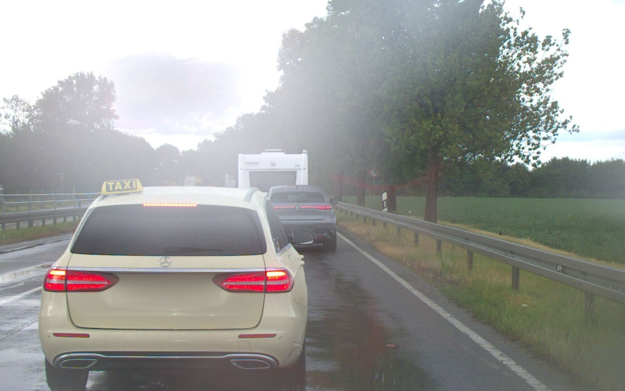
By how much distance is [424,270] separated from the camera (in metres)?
21.4

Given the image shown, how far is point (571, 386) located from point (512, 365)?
1.16m

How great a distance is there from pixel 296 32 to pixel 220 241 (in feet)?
208

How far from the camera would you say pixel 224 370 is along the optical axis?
7.72m

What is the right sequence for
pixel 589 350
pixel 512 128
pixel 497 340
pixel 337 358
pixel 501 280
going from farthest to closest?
pixel 512 128, pixel 501 280, pixel 497 340, pixel 589 350, pixel 337 358

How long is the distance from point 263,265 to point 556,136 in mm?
41896

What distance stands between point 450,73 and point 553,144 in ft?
25.1

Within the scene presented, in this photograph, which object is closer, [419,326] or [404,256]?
[419,326]

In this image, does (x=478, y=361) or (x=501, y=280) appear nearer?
(x=478, y=361)

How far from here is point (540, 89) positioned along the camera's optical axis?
5037 centimetres

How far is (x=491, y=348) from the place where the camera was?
11.5 metres

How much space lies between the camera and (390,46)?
1812 inches

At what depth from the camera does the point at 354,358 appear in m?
7.68

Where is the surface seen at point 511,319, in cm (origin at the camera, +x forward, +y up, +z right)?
(1299, -128, 209)

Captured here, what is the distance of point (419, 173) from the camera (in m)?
65.4

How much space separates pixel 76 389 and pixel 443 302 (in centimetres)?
855

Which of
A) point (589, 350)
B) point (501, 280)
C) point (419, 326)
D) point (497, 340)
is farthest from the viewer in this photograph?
point (501, 280)

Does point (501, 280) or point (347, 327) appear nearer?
point (347, 327)

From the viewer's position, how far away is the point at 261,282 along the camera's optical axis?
25.7 feet

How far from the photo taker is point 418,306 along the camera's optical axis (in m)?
15.6

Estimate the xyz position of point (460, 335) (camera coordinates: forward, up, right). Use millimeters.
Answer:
(12670, -1421, 1513)

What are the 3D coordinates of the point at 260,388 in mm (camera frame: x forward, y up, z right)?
(7778, -1199, -325)

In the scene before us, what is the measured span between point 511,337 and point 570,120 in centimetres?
3963
